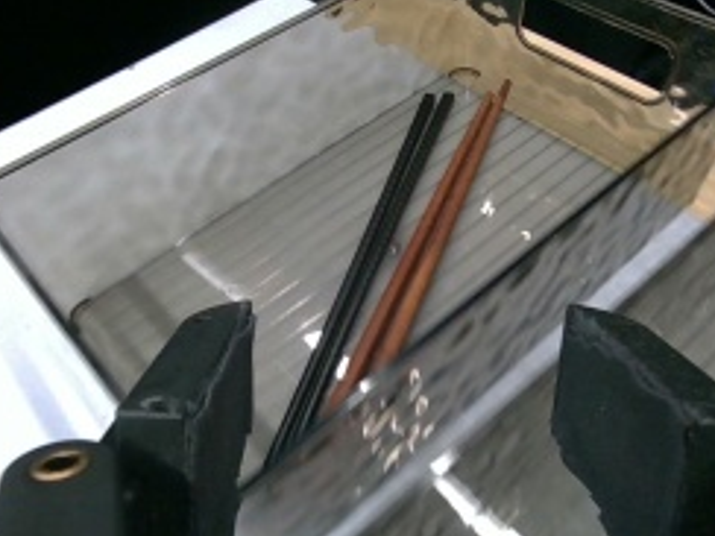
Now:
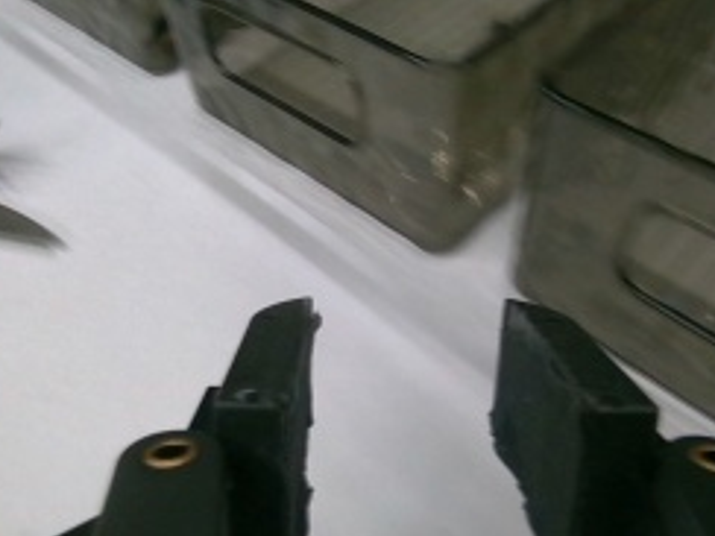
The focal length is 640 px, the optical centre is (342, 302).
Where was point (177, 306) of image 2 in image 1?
out of view
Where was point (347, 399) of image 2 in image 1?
out of view
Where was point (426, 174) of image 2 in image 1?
out of view
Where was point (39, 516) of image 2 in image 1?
out of view
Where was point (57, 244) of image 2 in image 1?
out of view
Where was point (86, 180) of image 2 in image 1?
out of view
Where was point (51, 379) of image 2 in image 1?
out of view
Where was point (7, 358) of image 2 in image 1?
out of view
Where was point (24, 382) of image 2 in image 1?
out of view
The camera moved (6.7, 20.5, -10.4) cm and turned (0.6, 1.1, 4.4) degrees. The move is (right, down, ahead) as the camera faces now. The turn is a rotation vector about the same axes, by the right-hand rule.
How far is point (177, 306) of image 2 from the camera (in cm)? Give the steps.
In image 1: out of view, so can't triangulate
Depth by eye ~ 22.4 cm
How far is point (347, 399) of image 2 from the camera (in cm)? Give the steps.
In image 1: out of view, so can't triangulate
Depth by eye ~ 19.5 cm
